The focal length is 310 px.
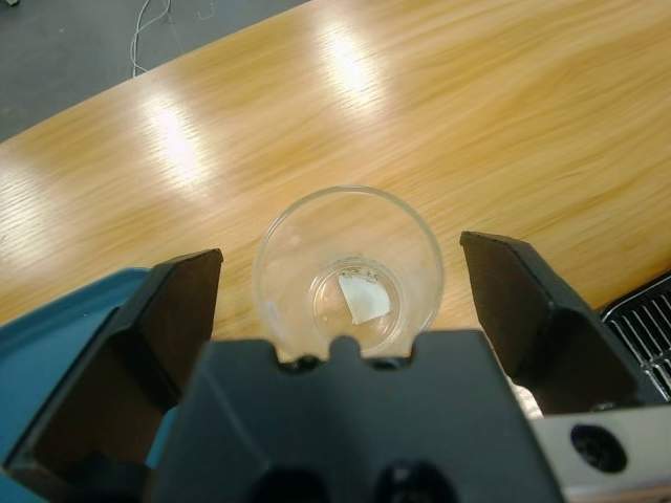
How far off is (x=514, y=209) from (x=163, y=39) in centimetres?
178.4

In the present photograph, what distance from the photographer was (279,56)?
0.258m

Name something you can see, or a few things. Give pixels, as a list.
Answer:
- clear empty glass (350, 272)

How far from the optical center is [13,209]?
246 mm

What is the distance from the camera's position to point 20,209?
0.245 meters

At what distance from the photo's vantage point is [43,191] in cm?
24.7

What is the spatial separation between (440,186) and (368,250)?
67mm

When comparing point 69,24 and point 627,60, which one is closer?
point 627,60

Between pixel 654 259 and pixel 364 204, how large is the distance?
0.180 meters

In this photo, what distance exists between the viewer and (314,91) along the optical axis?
0.244m

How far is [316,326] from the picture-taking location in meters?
0.194

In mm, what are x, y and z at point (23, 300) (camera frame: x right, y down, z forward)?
(-234, 21, 222)

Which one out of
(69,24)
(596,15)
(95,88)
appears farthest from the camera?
(69,24)

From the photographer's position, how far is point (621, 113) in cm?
21.2

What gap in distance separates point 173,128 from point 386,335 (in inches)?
9.13

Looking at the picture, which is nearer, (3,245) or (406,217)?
(406,217)

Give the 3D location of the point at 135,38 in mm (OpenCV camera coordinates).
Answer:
(-946, -1068, 1392)

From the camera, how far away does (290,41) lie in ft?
0.855
